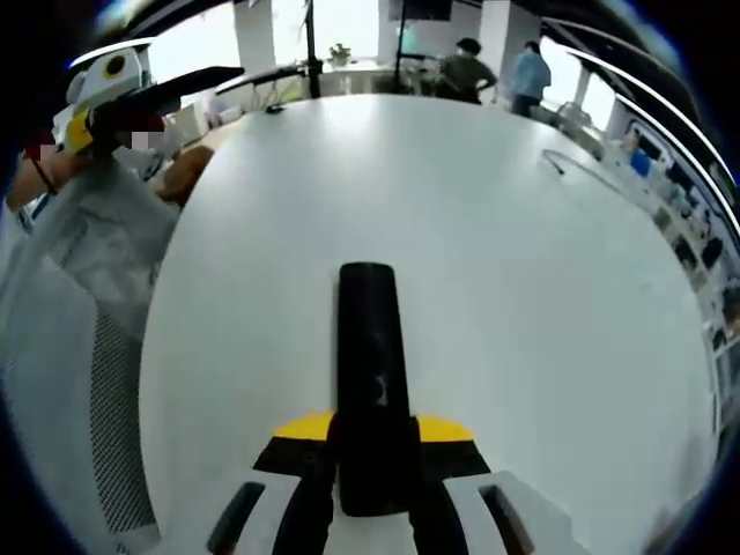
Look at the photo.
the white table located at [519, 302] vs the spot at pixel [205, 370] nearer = The spot at pixel [205, 370]
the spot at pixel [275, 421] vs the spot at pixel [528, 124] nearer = The spot at pixel [275, 421]
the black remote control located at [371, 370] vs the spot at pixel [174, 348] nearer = The black remote control located at [371, 370]
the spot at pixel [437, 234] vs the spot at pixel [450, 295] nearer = The spot at pixel [450, 295]
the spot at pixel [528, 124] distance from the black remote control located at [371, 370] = 91.0 cm
